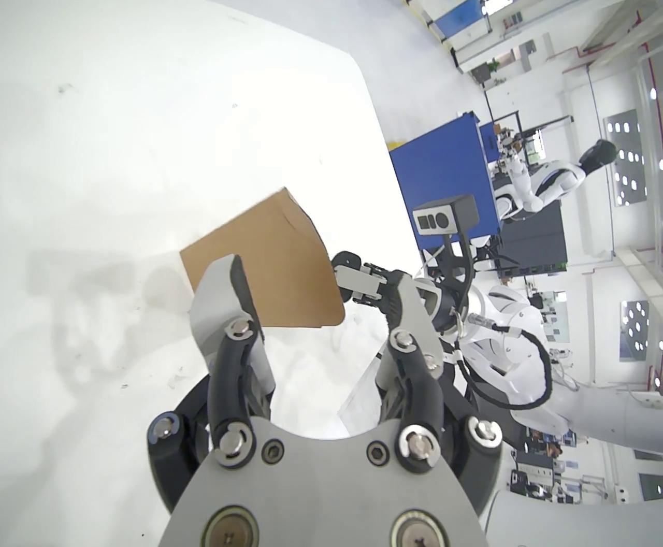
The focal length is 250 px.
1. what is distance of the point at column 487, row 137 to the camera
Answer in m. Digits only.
2.54
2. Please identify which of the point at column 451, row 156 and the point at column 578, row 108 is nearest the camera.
point at column 451, row 156
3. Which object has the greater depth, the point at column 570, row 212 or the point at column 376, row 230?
point at column 570, row 212
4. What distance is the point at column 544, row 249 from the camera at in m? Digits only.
4.48
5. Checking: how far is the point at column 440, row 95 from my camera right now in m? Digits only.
3.99
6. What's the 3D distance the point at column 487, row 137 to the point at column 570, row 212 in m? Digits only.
3.98
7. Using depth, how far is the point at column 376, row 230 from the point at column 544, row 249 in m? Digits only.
5.69
